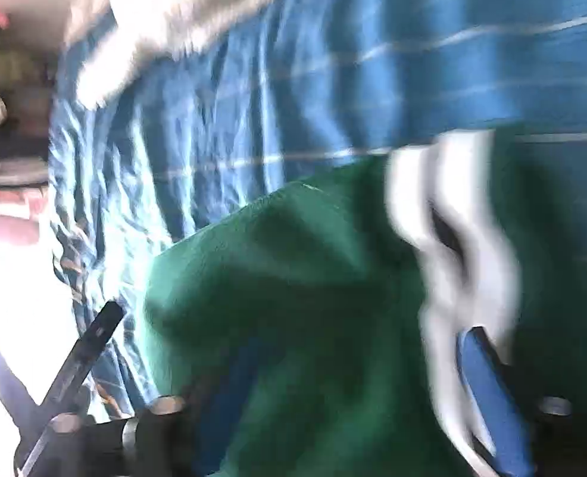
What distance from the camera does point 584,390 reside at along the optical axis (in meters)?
0.155

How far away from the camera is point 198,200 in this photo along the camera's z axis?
364 millimetres

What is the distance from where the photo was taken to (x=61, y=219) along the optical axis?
71.9cm

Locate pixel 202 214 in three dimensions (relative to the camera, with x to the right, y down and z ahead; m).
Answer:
(-0.092, -0.023, 0.362)

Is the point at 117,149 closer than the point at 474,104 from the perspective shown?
No

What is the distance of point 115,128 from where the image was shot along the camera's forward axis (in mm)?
494

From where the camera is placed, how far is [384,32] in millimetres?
221

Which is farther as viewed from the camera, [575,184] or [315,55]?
[315,55]

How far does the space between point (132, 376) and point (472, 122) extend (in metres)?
0.606

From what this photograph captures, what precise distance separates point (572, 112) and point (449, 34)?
0.092 metres

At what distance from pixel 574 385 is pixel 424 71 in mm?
222

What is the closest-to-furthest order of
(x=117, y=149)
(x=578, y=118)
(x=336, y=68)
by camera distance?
(x=578, y=118) < (x=336, y=68) < (x=117, y=149)

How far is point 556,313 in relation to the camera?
0.167 meters

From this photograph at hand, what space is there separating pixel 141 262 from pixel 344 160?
1.092ft

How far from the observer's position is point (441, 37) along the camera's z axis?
0.644 ft

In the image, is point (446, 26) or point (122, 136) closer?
point (446, 26)

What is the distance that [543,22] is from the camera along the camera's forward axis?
15.3 cm

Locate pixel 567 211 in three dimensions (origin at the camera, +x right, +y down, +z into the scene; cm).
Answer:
(14.8, -1.5, 15.9)

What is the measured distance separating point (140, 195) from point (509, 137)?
0.422 m

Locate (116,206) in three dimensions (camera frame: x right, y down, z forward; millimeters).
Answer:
(-266, -46, 502)

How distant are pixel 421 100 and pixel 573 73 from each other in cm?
9.9

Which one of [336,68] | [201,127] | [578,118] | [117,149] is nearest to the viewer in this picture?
[578,118]

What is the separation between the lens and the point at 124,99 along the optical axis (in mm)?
474
